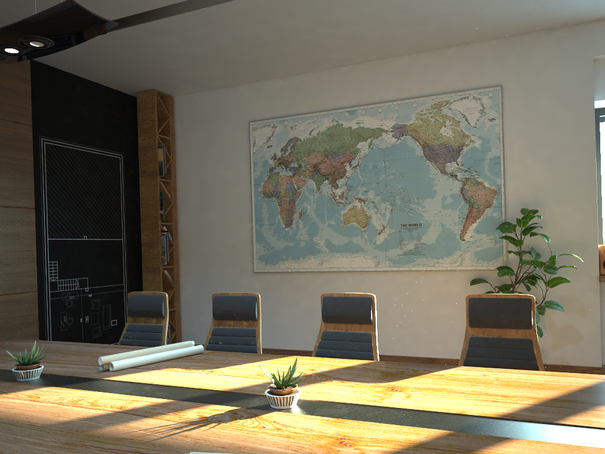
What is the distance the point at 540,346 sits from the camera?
5.73 m

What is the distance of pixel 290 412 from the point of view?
2.05 meters

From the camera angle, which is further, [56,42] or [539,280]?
[539,280]

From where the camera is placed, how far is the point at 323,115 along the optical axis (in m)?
6.70

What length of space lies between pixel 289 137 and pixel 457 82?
7.16ft

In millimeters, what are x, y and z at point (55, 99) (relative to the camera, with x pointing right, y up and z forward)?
(-2983, 1833, 6330)

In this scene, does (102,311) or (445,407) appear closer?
(445,407)

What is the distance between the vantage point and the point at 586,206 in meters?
5.52

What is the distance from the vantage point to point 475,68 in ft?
19.5

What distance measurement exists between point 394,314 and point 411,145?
2051 mm

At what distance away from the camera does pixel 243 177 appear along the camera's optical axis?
721cm

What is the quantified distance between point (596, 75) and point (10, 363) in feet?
19.8

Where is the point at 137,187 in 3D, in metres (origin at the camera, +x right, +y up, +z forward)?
(-2.39, 0.92, 7.59)

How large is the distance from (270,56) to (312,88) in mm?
805

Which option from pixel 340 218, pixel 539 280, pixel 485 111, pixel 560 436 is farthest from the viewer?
pixel 340 218

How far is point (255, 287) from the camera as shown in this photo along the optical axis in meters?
7.16

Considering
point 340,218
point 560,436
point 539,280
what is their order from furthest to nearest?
1. point 340,218
2. point 539,280
3. point 560,436

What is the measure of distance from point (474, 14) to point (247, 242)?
3878mm

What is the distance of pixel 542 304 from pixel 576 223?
3.06 ft

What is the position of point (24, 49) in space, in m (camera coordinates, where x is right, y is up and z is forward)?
(-1.47, 1.07, 2.77)

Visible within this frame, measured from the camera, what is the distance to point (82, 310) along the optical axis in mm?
6615

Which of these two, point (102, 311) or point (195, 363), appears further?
point (102, 311)

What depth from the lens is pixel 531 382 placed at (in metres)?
2.36
